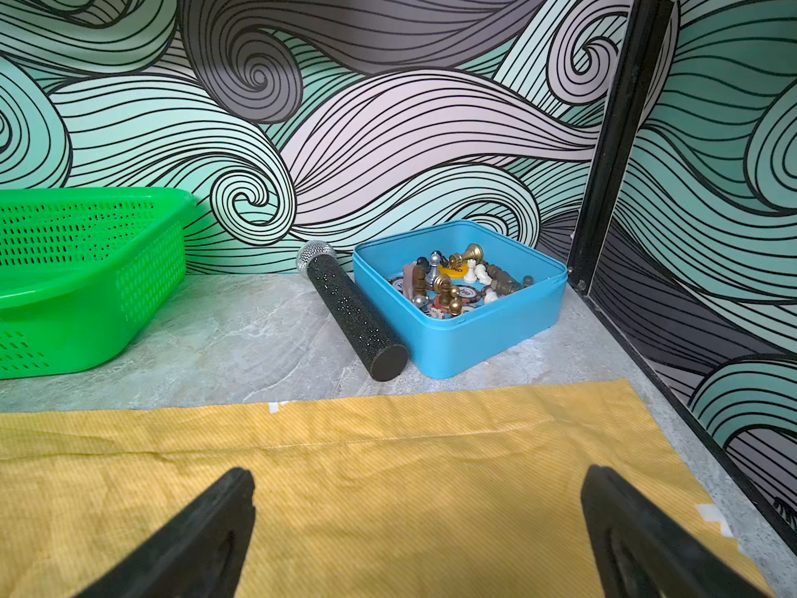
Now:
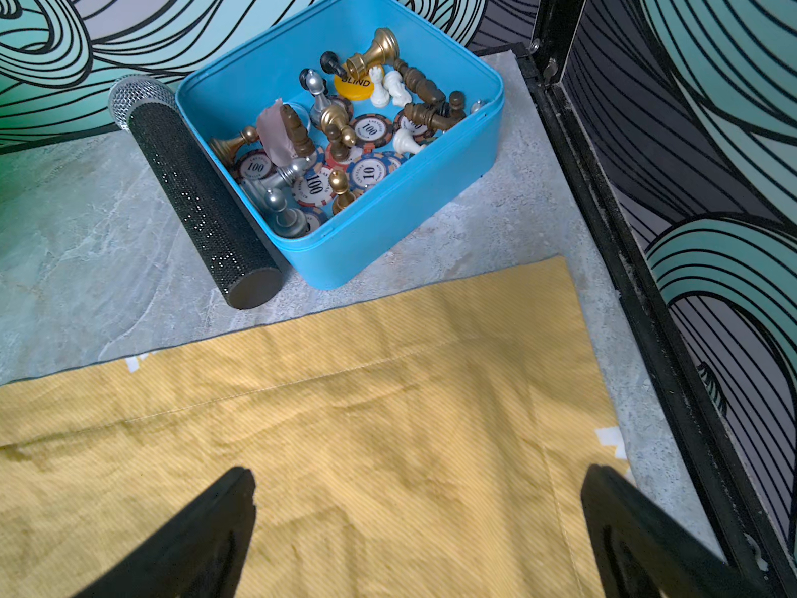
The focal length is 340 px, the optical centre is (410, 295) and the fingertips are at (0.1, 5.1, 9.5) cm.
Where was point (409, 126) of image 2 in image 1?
[493, 293]
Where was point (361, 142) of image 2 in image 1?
[460, 297]
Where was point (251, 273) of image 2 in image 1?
[393, 346]
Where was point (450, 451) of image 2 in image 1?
[562, 510]
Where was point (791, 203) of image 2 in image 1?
[786, 340]
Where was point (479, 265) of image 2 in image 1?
[559, 379]
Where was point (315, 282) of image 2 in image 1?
[430, 370]
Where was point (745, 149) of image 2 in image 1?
[738, 312]
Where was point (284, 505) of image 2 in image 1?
[406, 537]
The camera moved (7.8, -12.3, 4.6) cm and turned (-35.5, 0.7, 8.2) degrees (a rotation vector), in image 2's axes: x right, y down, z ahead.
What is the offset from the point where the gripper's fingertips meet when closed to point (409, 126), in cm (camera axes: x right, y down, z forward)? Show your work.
Same point in image 1: (493, 293)
Lens distortion: small, but non-square pixels can throw off triangulation
Estimated depth ~ 28.9 cm
Right of the camera ~ -0.1 cm
Down from the camera ~ -13.4 cm
Offset = (right, down, depth) - fingertips = (-0.1, -13.4, 28.9) - (0.1, 5.1, 9.5) = (-0.2, -18.5, 19.4) cm
Would closing now pinch that exact spot? no
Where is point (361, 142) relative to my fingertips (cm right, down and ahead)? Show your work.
Same point in image 1: (460, 297)
Lens distortion: small, but non-square pixels can throw off triangulation
Estimated depth ~ 28.1 cm
Right of the camera ~ -4.1 cm
Down from the camera ~ -11.8 cm
Offset = (right, down, depth) - fingertips = (-4.1, -11.8, 28.1) - (0.1, 5.1, 9.5) = (-4.2, -16.9, 18.6) cm
Would closing now pinch that exact spot? no
